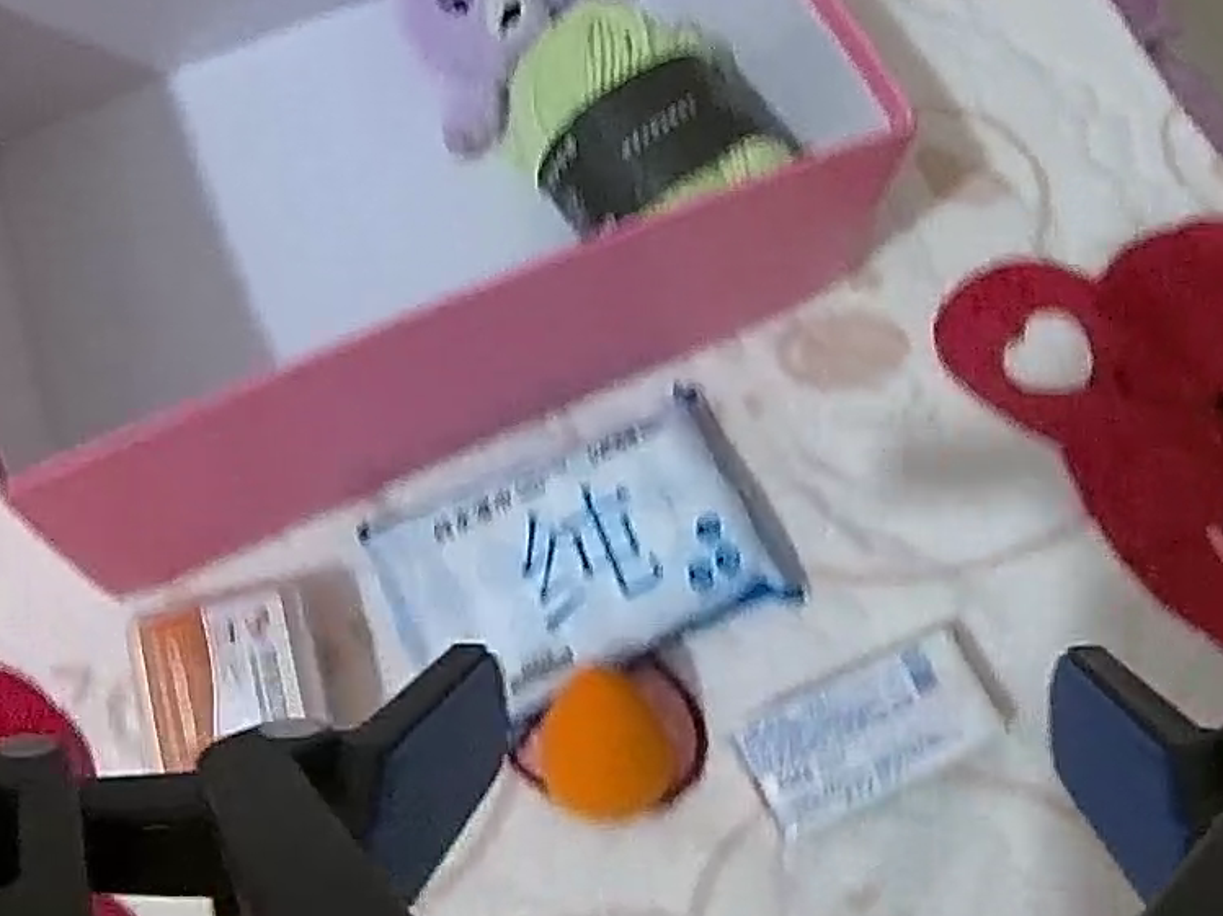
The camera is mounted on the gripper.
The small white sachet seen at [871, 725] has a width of 4.5 centimeters.
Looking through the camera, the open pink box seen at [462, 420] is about 38.8 centimeters away.
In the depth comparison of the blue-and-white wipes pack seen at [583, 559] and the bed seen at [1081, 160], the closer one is the blue-and-white wipes pack.
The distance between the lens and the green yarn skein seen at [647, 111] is 39.7 centimeters.
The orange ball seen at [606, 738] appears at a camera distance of 35.1 centimeters.
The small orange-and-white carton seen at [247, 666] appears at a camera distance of 34.6 centimeters.
